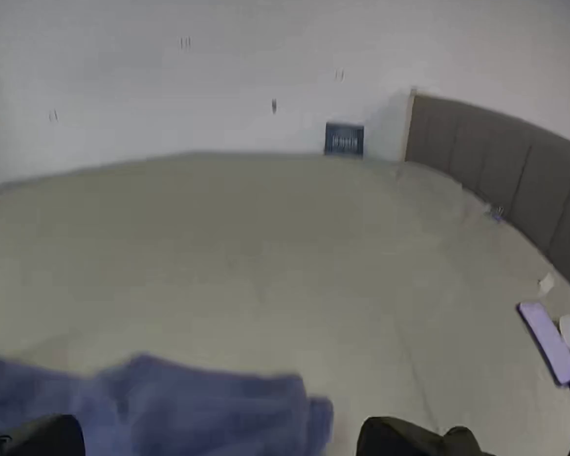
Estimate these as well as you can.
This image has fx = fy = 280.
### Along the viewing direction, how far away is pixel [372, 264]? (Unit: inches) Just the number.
16.7

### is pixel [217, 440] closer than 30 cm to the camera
yes

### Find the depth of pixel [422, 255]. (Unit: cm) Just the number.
46.1

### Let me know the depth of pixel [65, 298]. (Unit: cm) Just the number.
29.1

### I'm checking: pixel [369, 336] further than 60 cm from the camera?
no

